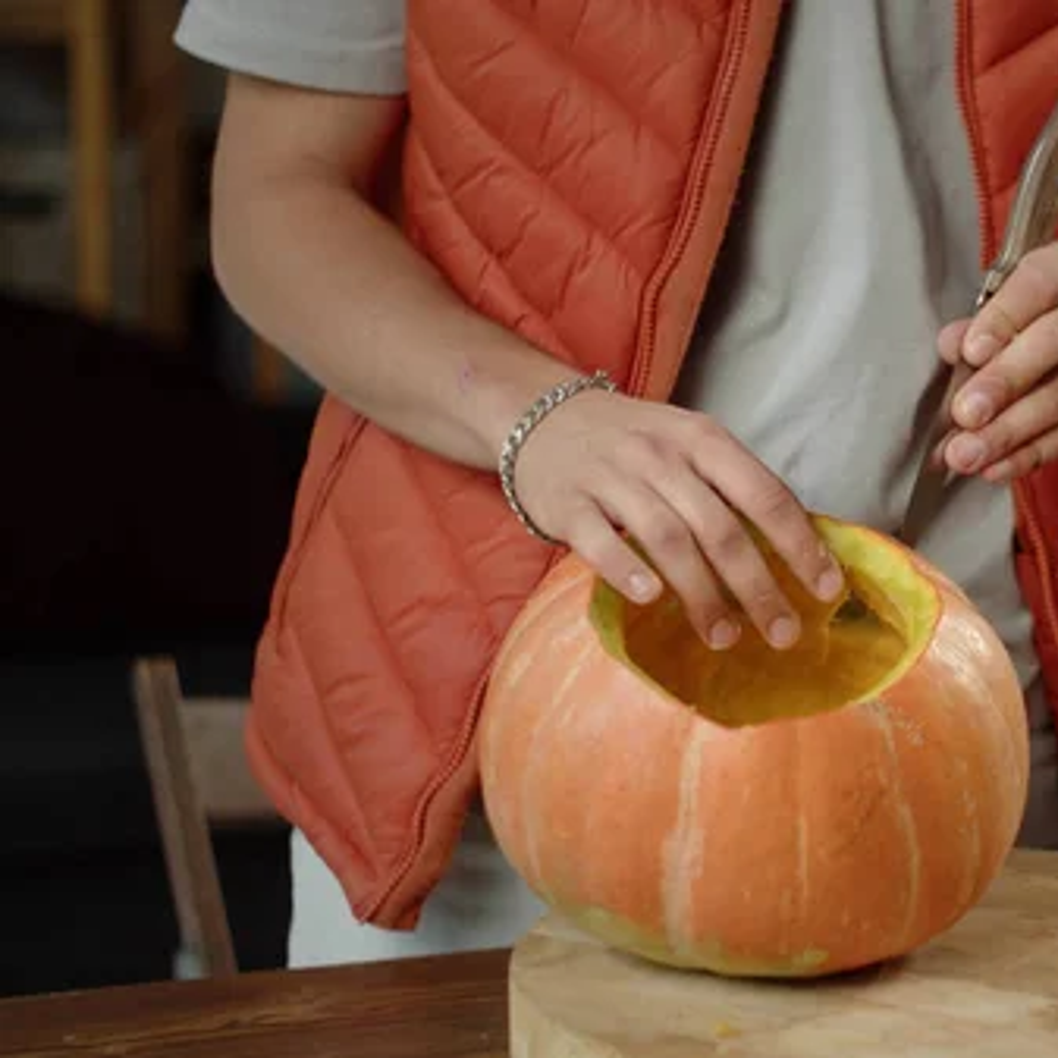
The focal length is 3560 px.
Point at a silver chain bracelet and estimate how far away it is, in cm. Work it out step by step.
Location: (525, 431)
Endpoints: (510, 507), (585, 375)
Span in the image = √((585 − 510)² + (507 − 375)²) = 152 px
Actual span ≈ 7.3 cm
Distance = focal length × actual span / span in the image = 3560 × 7.3 / 152 = 171.0 cm
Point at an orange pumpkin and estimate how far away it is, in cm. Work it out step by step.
Location: (758, 770)
Endpoints: (481, 770), (1021, 764)
Span in the image = √((1021 − 481)² + (770 − 764)²) = 540 px
Actual span ≈ 24.0 cm
Distance = focal length × actual span / span in the image = 3560 × 24.0 / 540 = 158.2 cm
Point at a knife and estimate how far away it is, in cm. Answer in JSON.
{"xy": [1015, 246], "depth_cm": 174.5}
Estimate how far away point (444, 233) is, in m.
1.881
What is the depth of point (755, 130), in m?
1.855
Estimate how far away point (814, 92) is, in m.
1.851
